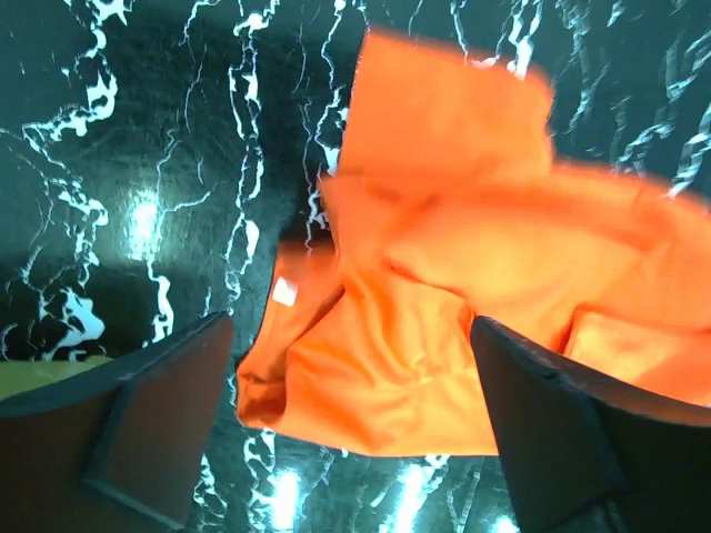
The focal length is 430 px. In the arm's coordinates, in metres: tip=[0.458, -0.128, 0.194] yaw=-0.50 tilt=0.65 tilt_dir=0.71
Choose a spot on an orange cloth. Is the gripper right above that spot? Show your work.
Orange cloth: at (460, 222)
Spot straight below the gripper: (289, 234)
Error right in the picture ≈ 0.133 m
Error up in the picture ≈ 0.007 m
Picture right, in the arm's axes = (cos(yaw), sin(yaw)) = (cos(-0.50), sin(-0.50)) = (0.878, -0.479)
Picture up, in the arm's axes = (-sin(yaw), cos(yaw)) = (0.479, 0.878)
Move = error right × picture right + error up × picture up = 0.133 × (0.878, -0.479) + 0.007 × (0.479, 0.878) = (0.120, -0.058) m
Goal = tip + move = (0.458, -0.128) + (0.120, -0.058) = (0.578, -0.186) m
Distance to move = √(0.120² + (-0.058)²) = 0.133 m
Lined up (within 0.02 m)? 0.133 ≥ 0.02, so no
